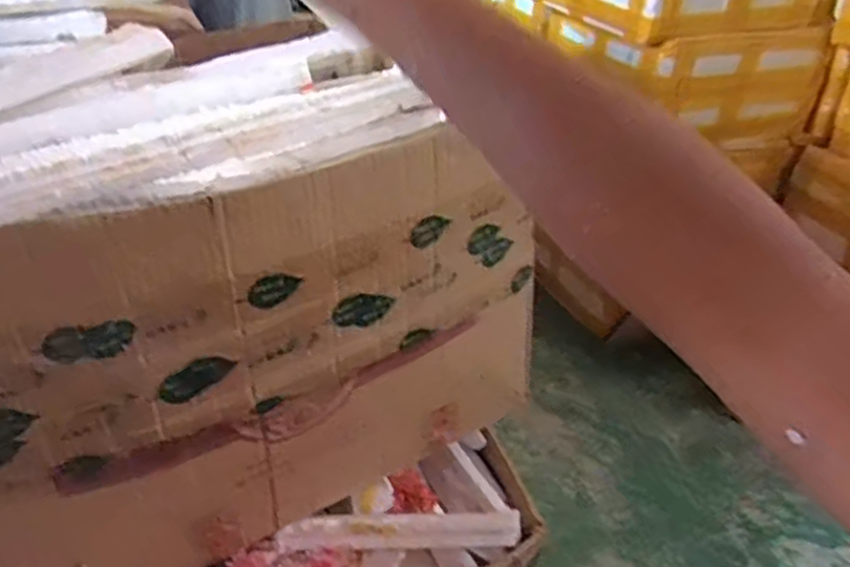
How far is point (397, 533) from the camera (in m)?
0.730
